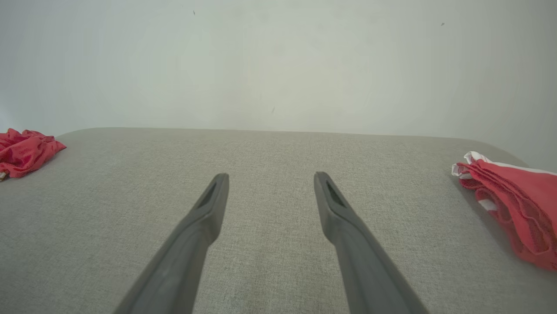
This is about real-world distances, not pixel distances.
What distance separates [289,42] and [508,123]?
0.581 metres

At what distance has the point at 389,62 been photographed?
19.34 inches

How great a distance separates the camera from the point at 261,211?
24.3 cm

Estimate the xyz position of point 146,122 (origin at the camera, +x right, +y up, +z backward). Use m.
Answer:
(-0.438, 0.166, -0.695)

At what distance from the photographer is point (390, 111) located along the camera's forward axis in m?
0.545

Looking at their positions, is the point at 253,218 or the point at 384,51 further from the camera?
the point at 384,51

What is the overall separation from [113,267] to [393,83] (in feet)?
2.031

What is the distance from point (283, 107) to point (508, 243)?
513 mm

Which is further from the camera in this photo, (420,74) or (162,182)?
(420,74)

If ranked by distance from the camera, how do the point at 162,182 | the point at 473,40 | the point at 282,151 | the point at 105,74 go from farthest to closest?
the point at 105,74, the point at 473,40, the point at 282,151, the point at 162,182

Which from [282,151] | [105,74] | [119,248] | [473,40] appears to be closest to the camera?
[119,248]

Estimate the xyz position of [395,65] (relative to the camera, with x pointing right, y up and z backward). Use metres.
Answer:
(0.273, 0.251, -0.491)

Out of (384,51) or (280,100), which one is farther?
(280,100)

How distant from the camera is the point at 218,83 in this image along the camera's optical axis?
58.9 cm

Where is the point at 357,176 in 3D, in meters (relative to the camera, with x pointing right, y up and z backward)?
(0.107, -0.005, -0.290)

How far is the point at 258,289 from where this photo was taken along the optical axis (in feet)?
0.582

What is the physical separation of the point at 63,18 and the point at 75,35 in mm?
51

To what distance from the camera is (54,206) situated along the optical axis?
268 mm

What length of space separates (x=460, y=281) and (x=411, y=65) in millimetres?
487

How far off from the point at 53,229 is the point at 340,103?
59.0 cm

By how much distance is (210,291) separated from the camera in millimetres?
177

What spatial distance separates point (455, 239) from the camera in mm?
204

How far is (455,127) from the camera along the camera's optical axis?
1.746ft
